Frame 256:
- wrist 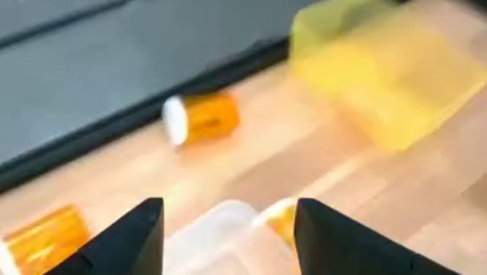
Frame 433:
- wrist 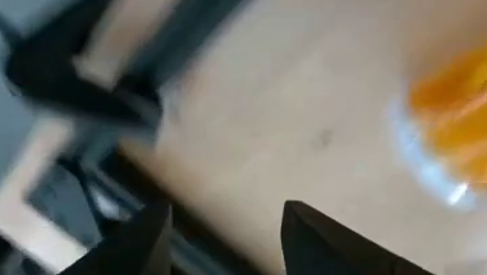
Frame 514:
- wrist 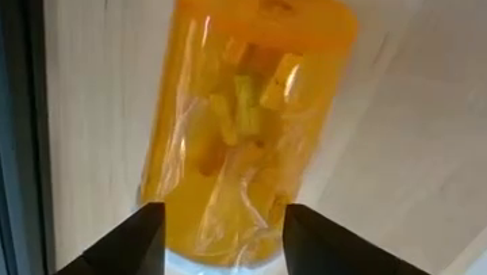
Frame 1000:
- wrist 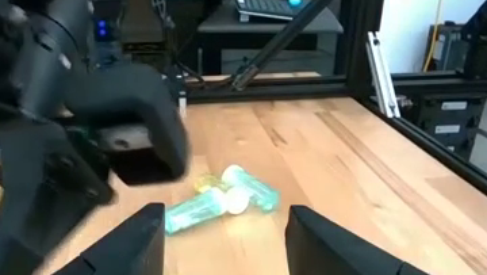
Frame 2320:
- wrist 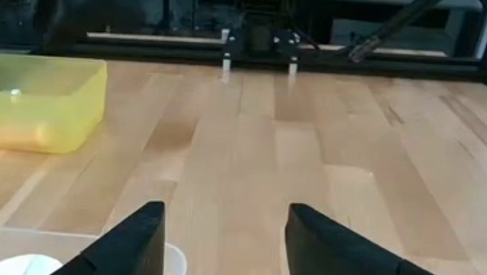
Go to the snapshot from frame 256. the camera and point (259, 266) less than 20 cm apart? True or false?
False

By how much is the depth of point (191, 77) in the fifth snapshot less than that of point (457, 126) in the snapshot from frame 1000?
16.7 cm

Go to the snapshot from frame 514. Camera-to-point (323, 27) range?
10.9 cm

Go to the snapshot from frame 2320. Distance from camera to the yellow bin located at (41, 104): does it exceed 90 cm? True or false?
False

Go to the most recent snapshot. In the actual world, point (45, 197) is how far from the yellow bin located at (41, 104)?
10.0 cm

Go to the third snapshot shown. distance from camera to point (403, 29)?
11.8 cm

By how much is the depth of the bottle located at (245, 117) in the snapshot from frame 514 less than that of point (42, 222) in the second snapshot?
21.9 cm

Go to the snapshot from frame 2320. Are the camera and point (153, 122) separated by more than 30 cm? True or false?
True

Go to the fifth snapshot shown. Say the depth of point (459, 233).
40.5 cm

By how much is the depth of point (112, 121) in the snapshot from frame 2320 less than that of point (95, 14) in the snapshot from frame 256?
126.3 cm

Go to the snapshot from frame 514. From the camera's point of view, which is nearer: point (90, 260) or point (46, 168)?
Point (90, 260)

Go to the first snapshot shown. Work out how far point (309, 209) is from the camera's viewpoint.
10.3 cm

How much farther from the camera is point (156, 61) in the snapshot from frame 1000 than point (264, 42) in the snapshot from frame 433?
51.6 cm

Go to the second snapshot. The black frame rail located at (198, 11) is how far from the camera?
17.9 cm

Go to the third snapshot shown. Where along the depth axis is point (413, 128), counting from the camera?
13.4 cm

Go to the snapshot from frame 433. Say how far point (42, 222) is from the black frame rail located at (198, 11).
23.4 cm

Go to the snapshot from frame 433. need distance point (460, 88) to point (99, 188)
19.2 cm

